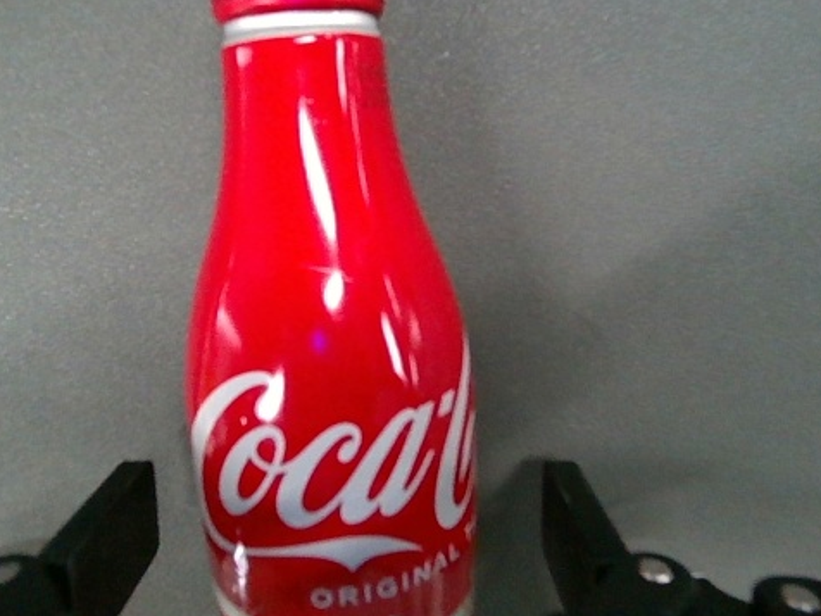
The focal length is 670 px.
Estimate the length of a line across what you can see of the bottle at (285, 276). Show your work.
True size ~ 4.1 cm
Endpoints: (199, 276), (447, 276)
Apparent size = 447 - 199 = 248 px
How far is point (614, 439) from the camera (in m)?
0.150
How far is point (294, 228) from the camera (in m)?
0.101
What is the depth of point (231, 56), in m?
0.106
